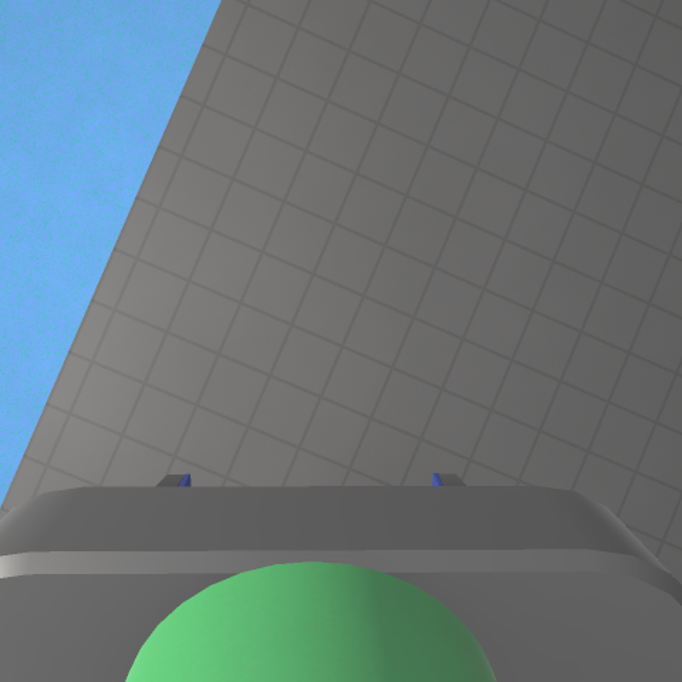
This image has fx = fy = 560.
How far away does the spot at (355, 270) sit from the point where this was shot? Use a full sentence.
=> The camera sees the spot at (355, 270) at a depth of 23.1 centimetres.
Where is the spot at (318, 174) left-right relative to the gripper fingers, and how far? Use a full sentence.
=> Lining my fingers up with the spot at (318, 174) takes a sideways move of 0.3 centimetres right.
Exercise: find the lateral displacement from the fingertips to the spot at (179, 149). Use a full sentence.
=> The side-to-side move that centers the gripper on the spot at (179, 149) is 5.3 centimetres left.
How far away from the viewer does the spot at (318, 174) sit? Use a full sentence.
=> In this image, the depth of the spot at (318, 174) is roughly 23.0 centimetres.
Moving forward 5 centimetres along where it's aimed, does the hand stay short of the spot at (179, 149)? Return a boolean.
=> True
Give me the in-plane correction for aiming the gripper at the spot at (355, 270). Use a full sentence.
=> Aiming the tool tip at the spot at (355, 270) without moving forward requires 1.8 centimetres right and 5.4 centimetres up.
